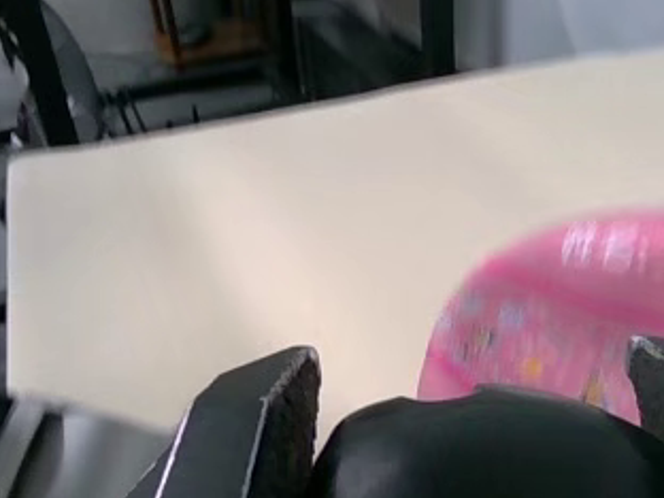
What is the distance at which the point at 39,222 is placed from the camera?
634mm

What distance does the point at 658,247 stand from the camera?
263 mm

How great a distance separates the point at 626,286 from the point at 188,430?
0.742ft

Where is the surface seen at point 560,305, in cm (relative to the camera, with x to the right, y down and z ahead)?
(8.1, 2.0, 28.8)

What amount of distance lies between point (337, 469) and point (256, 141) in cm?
66.3

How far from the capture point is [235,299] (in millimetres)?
524

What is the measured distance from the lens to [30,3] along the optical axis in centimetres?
126.5

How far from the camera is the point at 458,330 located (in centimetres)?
30.3

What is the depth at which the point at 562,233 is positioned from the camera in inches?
11.42

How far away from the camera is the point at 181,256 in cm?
57.3

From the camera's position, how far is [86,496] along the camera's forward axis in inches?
10.96

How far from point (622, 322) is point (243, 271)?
0.317 metres

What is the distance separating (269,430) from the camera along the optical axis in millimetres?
73

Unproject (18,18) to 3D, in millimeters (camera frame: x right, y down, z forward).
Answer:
(-453, -333, 1270)

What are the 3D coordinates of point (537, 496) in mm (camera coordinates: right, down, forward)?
(18, 21, 69)
